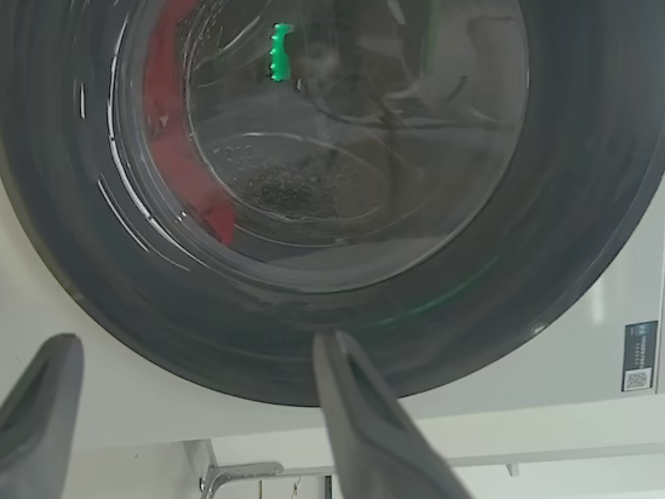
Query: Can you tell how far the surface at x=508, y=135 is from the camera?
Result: 0.423 m
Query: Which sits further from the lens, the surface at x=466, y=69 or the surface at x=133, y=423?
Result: the surface at x=133, y=423
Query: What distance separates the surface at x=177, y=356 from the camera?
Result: 0.448 m
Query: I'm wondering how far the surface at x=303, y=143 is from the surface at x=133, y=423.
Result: 0.282 m
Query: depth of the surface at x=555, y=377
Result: 0.518 m
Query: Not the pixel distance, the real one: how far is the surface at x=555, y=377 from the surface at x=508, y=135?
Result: 0.208 m
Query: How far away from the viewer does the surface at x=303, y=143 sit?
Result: 0.452 m
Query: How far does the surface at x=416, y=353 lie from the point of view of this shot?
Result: 0.450 m
